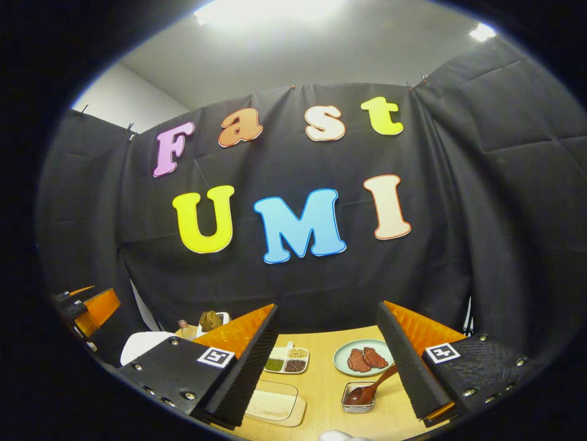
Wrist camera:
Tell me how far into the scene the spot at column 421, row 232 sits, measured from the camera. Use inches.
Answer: Maybe 30 inches.
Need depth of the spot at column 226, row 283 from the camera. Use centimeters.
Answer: I'd estimate 83 centimeters.
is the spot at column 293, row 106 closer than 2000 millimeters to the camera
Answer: Yes.
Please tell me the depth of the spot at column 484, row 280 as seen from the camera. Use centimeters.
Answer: It's about 48 centimeters away.
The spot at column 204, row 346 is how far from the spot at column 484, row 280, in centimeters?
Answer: Straight line: 93 centimeters.
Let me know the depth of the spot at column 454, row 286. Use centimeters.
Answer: 63 centimeters or so.
